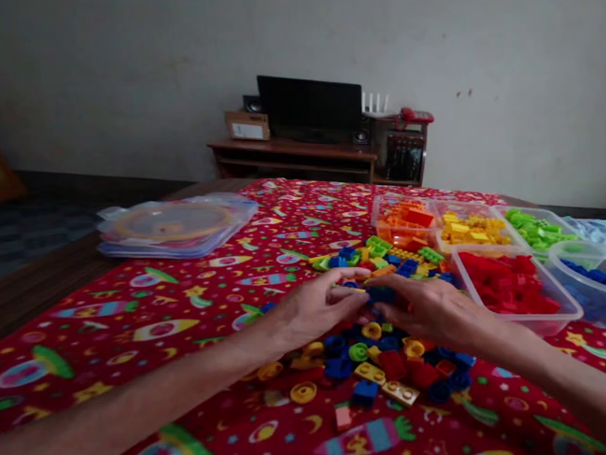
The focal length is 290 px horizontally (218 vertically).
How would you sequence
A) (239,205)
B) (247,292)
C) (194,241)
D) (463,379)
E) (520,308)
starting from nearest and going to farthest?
(463,379) < (520,308) < (247,292) < (194,241) < (239,205)

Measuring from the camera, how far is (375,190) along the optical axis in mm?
790

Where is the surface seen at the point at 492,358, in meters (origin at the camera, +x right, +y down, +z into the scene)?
(0.137, 0.132, 0.183)

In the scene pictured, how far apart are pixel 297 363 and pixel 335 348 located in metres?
0.037

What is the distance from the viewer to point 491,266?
1.063 feet

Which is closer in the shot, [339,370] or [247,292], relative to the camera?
[339,370]

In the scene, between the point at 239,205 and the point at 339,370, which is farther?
the point at 239,205

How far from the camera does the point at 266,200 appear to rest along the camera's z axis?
72.6 cm

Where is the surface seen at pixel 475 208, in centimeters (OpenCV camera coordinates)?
(41.3, -6.8, 64.2)

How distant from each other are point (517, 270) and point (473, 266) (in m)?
0.061

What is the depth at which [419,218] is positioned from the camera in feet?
1.595

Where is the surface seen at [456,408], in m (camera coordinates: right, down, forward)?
(0.129, 0.213, 0.220)

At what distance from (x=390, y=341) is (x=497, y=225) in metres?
0.353

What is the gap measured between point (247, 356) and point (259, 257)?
27.7 centimetres

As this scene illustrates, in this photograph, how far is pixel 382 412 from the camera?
0.235 meters

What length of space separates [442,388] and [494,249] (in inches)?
11.24

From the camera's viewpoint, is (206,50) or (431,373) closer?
(431,373)

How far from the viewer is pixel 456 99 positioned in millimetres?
1542

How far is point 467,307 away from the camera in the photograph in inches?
8.33

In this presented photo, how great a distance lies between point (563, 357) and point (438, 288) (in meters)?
0.117

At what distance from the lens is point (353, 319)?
0.296m

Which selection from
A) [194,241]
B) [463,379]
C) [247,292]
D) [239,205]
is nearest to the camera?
[463,379]

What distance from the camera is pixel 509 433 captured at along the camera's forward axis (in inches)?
7.54
